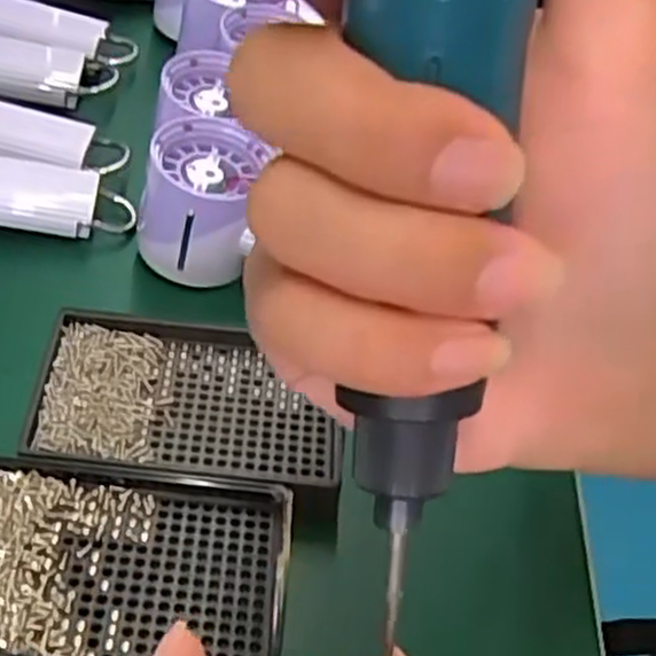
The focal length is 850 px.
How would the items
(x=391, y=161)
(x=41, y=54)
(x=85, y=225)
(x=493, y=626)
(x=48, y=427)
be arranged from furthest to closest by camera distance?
(x=41, y=54)
(x=85, y=225)
(x=493, y=626)
(x=48, y=427)
(x=391, y=161)

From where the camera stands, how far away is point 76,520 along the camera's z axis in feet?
1.079

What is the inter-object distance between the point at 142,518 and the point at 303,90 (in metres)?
0.228

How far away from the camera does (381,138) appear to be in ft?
0.490

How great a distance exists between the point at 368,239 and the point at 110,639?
21.2cm

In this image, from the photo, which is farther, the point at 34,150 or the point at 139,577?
the point at 34,150

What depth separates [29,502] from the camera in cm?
32.7

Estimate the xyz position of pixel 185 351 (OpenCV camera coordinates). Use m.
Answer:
(-0.069, 0.012, 0.406)

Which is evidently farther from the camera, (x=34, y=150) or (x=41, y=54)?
(x=41, y=54)

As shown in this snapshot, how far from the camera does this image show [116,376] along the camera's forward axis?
15.14 inches

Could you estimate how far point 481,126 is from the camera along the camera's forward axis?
15.1cm

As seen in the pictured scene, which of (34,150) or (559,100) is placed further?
(34,150)

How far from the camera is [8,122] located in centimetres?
49.5

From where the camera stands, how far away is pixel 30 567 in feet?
1.013

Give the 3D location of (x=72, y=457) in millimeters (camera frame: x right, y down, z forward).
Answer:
(-107, 53, 340)

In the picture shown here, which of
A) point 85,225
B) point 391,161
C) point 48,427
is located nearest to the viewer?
point 391,161

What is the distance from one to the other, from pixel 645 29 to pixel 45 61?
0.461 metres

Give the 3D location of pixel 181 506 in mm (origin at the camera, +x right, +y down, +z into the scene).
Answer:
(-61, 74, 343)

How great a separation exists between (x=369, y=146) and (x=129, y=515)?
0.756ft

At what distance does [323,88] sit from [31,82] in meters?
0.446

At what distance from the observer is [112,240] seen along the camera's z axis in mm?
473

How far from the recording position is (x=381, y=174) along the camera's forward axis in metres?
0.152
